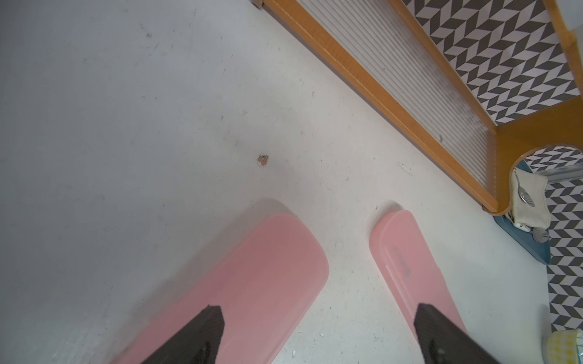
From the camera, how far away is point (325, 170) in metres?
0.23

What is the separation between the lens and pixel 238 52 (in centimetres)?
19.6

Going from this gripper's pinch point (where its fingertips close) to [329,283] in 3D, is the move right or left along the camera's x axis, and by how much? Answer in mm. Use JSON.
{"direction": "right", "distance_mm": 23}

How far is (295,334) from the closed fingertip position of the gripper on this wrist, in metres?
0.11

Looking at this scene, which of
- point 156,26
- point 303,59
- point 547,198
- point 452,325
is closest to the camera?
point 452,325

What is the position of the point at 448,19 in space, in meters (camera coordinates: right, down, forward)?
(0.262, -0.302, 0.378)

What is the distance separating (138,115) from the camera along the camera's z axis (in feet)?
0.49

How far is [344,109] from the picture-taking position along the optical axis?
0.836 feet

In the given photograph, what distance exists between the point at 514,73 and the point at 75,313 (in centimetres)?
69.5

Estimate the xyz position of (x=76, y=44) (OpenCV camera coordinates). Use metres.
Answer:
(-0.156, -0.094, 0.138)

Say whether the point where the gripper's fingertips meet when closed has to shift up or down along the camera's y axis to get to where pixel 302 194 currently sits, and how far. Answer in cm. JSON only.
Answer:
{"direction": "up", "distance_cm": 4.9}

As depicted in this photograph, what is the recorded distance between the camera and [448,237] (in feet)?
1.08

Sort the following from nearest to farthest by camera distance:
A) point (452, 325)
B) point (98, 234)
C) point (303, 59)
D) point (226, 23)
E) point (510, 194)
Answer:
1. point (452, 325)
2. point (98, 234)
3. point (226, 23)
4. point (303, 59)
5. point (510, 194)

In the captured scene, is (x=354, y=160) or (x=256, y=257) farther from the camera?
(x=354, y=160)

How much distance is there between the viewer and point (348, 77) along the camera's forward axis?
0.24 metres

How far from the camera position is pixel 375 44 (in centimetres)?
27.6

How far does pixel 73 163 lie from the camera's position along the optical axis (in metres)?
0.13

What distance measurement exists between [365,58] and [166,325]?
0.32 m

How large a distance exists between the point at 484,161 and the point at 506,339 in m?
0.31

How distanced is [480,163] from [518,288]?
0.28 m

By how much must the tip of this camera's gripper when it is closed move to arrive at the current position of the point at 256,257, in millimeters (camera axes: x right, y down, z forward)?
(-41, 0, 73)

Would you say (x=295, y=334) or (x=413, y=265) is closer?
(x=295, y=334)

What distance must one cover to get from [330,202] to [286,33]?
0.18 m

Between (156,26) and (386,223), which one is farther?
(386,223)

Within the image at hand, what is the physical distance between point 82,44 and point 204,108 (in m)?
0.08

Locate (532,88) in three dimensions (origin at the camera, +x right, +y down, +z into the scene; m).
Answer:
(0.472, -0.208, 0.426)

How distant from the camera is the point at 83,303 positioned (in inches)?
4.65
